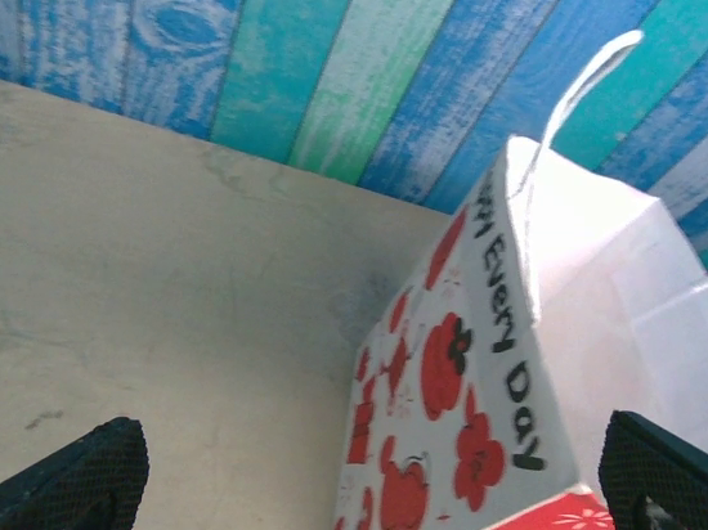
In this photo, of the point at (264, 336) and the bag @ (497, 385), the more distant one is the point at (264, 336).
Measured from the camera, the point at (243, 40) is 51 centimeters away.
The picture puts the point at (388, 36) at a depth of 51 centimeters.
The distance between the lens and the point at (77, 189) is 47 centimeters.
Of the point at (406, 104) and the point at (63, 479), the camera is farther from the point at (406, 104).
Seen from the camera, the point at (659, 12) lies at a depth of 50 centimeters.
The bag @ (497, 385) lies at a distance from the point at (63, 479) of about 17 centimeters.
